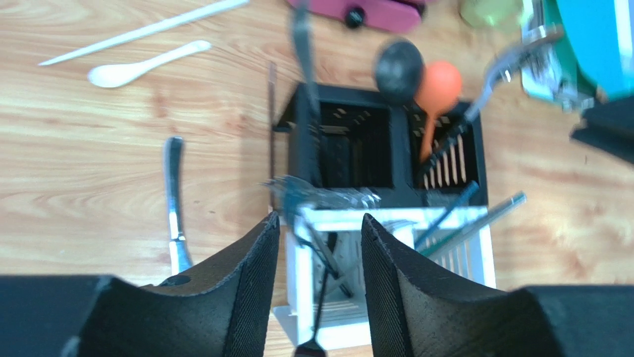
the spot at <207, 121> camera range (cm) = 37
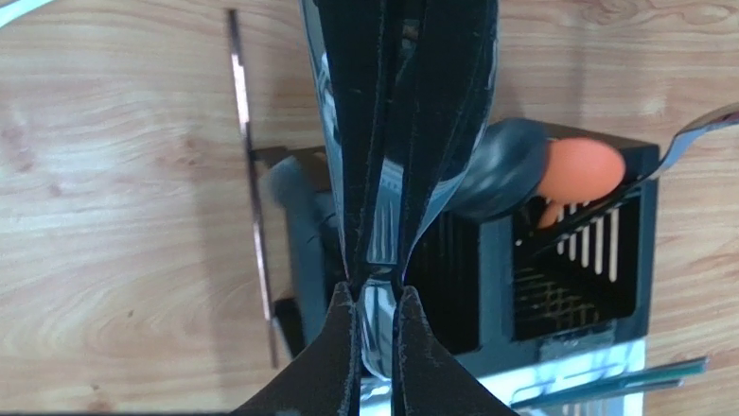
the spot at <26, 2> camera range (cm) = 32
